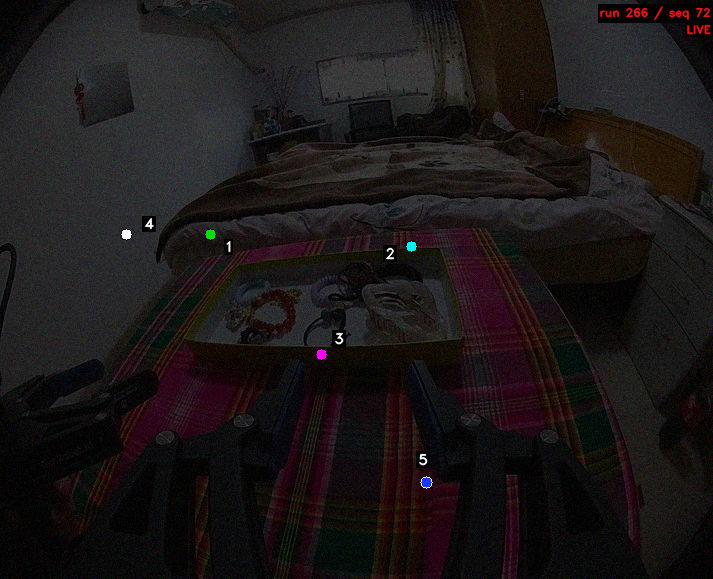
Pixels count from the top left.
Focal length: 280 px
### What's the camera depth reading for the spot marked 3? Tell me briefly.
Approximately 0.229m.

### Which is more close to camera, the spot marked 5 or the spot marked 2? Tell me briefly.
The spot marked 5 is nearer the lens.

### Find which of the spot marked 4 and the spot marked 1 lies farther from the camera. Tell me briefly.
The spot marked 4 is further away.

